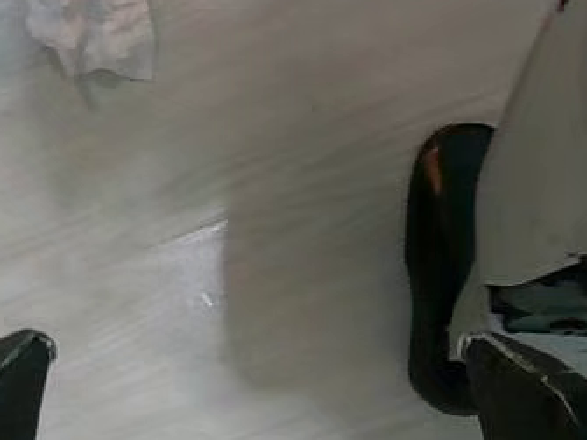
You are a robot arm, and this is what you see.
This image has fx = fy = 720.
What's the camera's distance to point (169, 188)?
(A) 26.5 centimeters
(B) 50.9 centimeters
-> B
What is the distance between the camera and point (267, 239)?
(A) 228.2 centimeters
(B) 109.5 centimeters
(C) 52.5 centimeters
-> C
Can you tell how far point (281, 35) is from the camera?
(A) 23.5 centimeters
(B) 11.0 centimeters
(C) 5.2 centimeters
(D) 50.0 centimeters
-> D
Report the depth value at point (410, 332).
(A) 166.2 centimeters
(B) 52.7 centimeters
(C) 295.1 centimeters
(D) 93.6 centimeters
-> B
In three-dimensional space, how far apart are point (410, 332) and point (62, 90)?
(A) 20.6 centimeters
(B) 14.0 centimeters
(C) 30.2 centimeters
-> C
